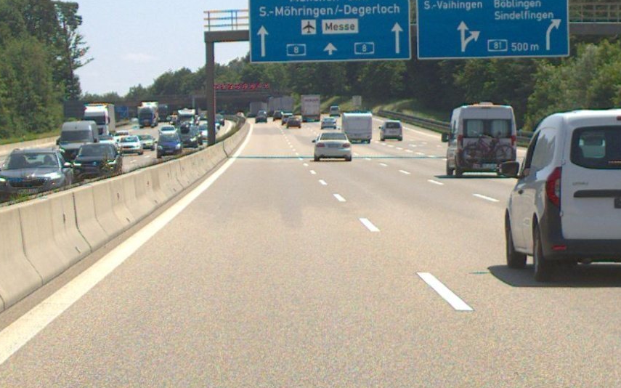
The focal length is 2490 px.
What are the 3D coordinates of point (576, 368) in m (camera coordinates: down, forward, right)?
(1.14, 16.42, 1.75)

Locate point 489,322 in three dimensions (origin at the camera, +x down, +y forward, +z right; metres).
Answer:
(1.03, 20.18, 1.45)

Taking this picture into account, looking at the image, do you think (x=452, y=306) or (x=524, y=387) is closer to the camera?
(x=524, y=387)

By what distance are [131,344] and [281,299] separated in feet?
16.1

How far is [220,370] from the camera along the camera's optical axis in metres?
16.3

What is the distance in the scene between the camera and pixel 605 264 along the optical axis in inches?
951

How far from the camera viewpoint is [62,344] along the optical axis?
714 inches

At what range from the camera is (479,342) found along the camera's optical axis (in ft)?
60.6

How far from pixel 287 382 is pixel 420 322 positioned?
15.8ft

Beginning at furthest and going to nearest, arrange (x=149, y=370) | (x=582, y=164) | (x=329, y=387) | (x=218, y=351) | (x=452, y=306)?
(x=582, y=164)
(x=452, y=306)
(x=218, y=351)
(x=149, y=370)
(x=329, y=387)

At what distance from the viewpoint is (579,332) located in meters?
19.3

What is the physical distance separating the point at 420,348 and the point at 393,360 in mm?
985

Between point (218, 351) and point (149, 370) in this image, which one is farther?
point (218, 351)

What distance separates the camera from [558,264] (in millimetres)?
27363

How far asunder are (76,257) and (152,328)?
7.70m

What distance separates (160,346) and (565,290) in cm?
725

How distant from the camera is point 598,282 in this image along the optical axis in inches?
1009

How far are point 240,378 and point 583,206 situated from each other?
9.26m

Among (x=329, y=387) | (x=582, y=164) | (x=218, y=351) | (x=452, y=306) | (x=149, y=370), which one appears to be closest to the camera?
(x=329, y=387)

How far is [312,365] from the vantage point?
16.6m

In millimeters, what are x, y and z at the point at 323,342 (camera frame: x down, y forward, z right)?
(1093, 18435, 95)

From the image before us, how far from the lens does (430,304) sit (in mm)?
22457

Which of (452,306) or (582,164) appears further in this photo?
(582,164)
